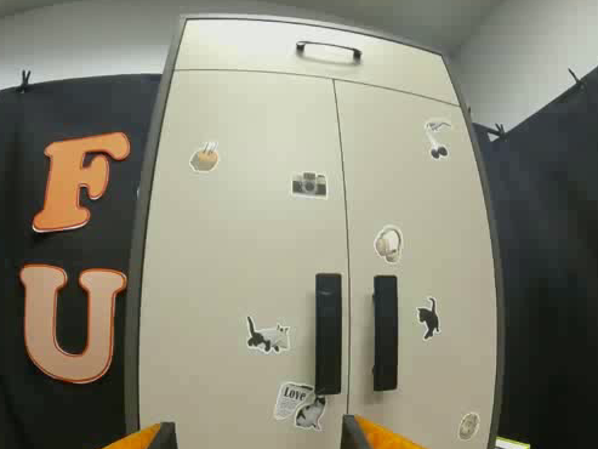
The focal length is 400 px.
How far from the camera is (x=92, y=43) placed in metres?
1.829

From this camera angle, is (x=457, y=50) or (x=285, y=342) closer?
(x=285, y=342)

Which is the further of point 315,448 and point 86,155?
point 86,155

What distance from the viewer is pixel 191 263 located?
45.0 centimetres

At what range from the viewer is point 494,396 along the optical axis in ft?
1.579

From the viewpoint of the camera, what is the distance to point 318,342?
0.411 meters

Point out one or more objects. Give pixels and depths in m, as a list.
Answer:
- pale double-door shoe cabinet (257,212): 0.490 m
- black top handle (328,50): 0.637 m

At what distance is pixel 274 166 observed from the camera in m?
0.520

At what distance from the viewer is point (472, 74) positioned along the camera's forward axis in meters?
2.428

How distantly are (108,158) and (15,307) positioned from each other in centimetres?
57.4

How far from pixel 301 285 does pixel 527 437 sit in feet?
3.228

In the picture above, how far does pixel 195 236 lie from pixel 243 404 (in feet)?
0.786

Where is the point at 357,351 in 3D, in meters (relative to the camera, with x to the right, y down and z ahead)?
(0.075, 0.176, 0.452)

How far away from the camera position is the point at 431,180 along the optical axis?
573mm

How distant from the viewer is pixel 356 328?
0.463 meters

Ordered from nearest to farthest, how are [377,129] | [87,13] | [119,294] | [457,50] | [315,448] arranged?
[315,448] < [377,129] < [119,294] < [87,13] < [457,50]

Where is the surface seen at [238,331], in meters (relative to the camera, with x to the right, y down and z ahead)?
(-0.070, 0.142, 0.431)

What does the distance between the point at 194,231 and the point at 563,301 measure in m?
1.069
